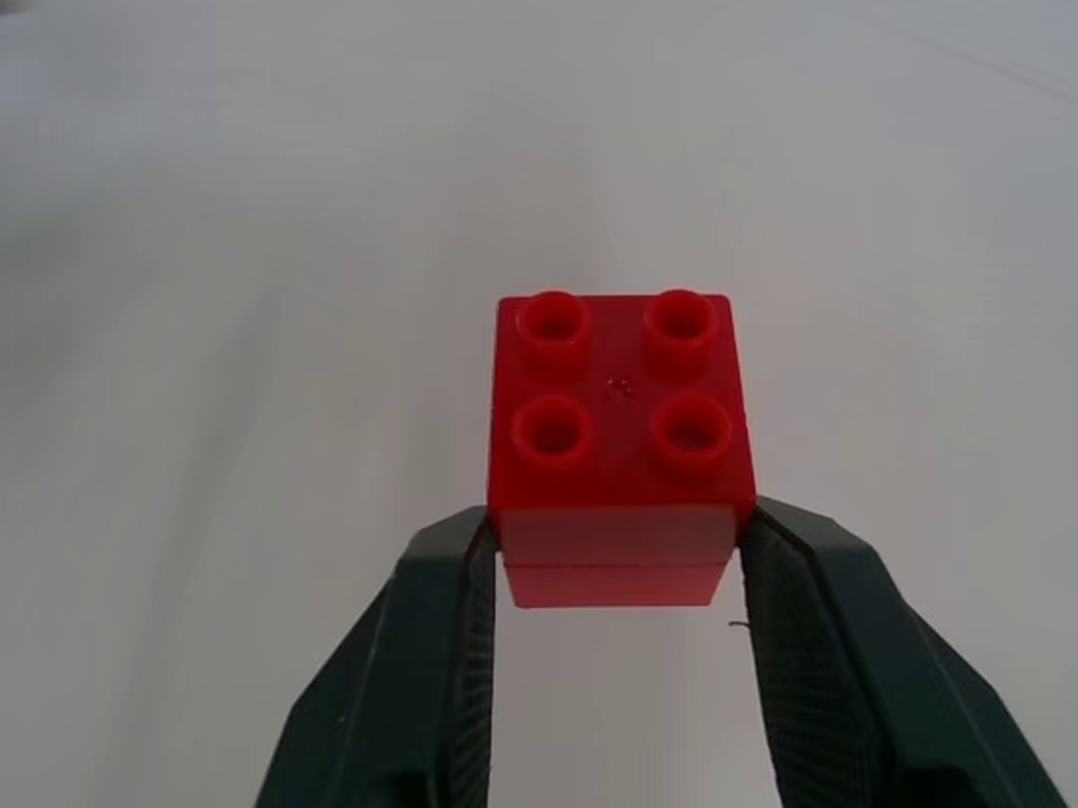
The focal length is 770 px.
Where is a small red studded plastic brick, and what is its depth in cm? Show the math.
Position in the image: (620, 445)
Edges: (489, 450), (749, 447)
Size in pixels = √((749 − 489)² + (450 − 447)²) = 260 px
Real size ≈ 3.1 cm
Depth = focal length × real size / size in pixels = 770 × 3.1 / 260 = 9.2 cm
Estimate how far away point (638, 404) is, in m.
0.093
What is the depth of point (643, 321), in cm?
9.6
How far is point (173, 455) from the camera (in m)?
0.208
